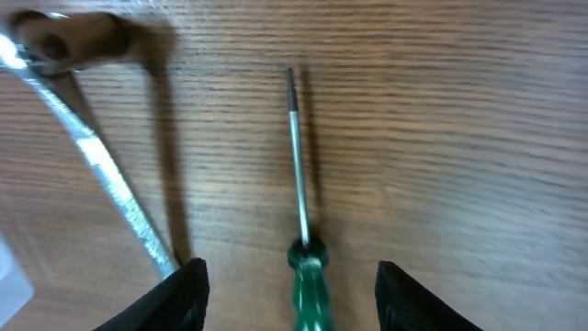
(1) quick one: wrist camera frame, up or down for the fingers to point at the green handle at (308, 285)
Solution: down
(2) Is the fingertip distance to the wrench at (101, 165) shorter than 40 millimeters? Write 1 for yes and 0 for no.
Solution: 0
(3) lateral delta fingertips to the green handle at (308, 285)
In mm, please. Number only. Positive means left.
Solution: -7
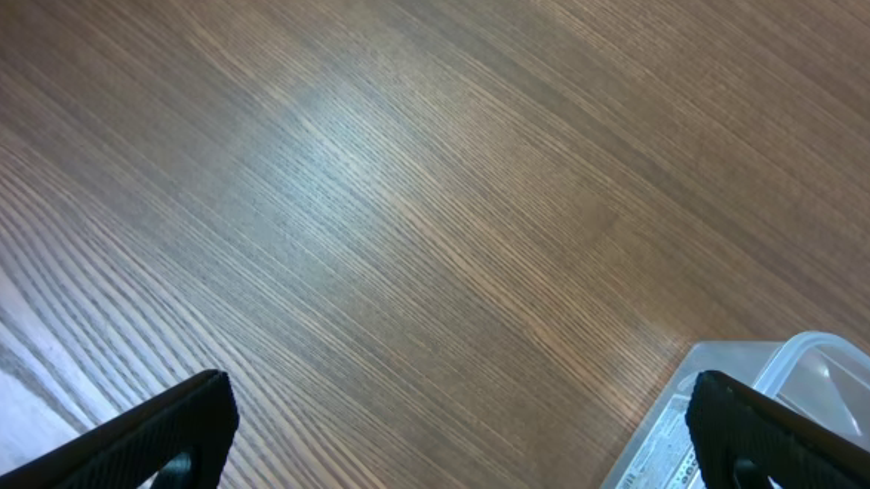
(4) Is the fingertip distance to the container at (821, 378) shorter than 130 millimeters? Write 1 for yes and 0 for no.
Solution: 0
